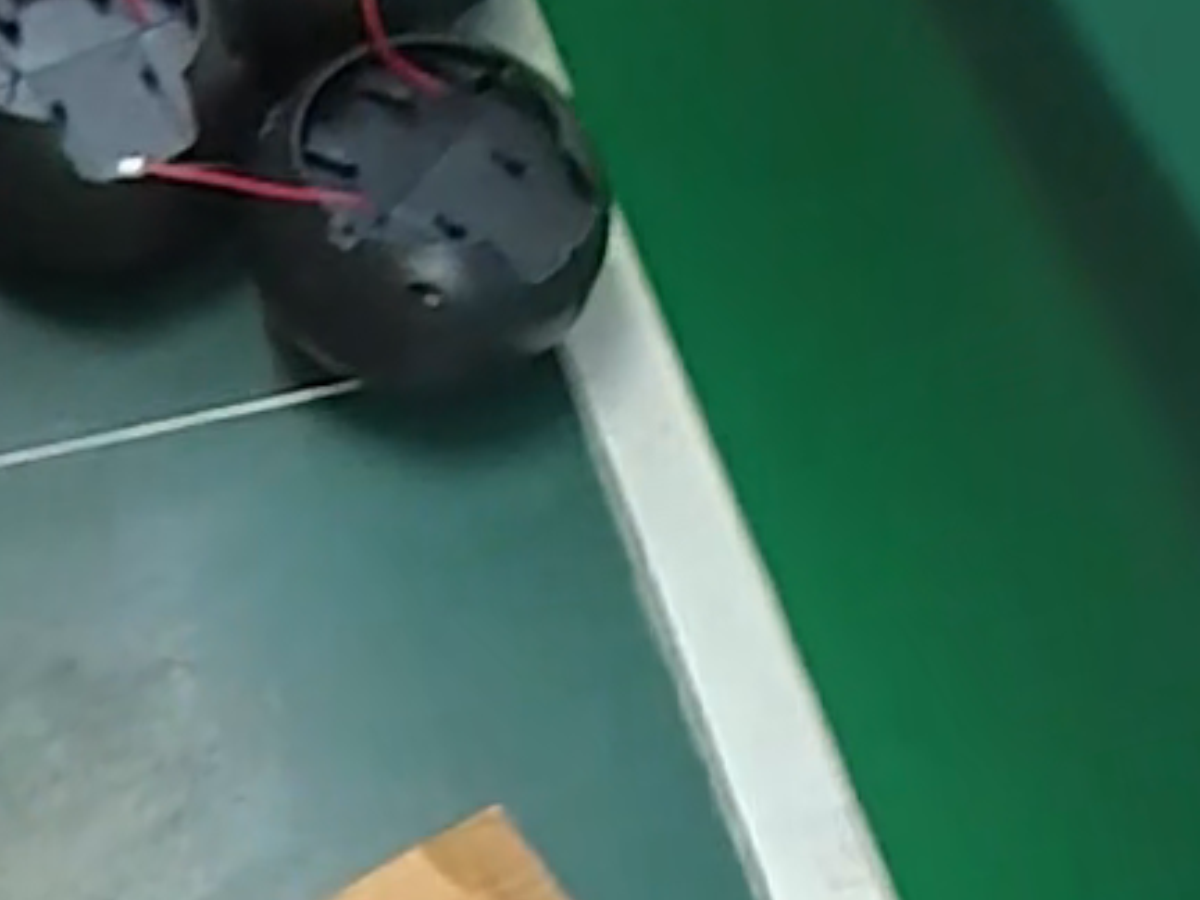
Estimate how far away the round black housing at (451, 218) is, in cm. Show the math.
Edges: (247, 218), (610, 218)
Actual span ~ 13.5 cm
Span in pixels = 610 - 247 = 363 px
Focal length ~ 1800 px
Depth = focal length * actual span / span in pixels = 1800 * 13.5 / 363 = 66.9 cm
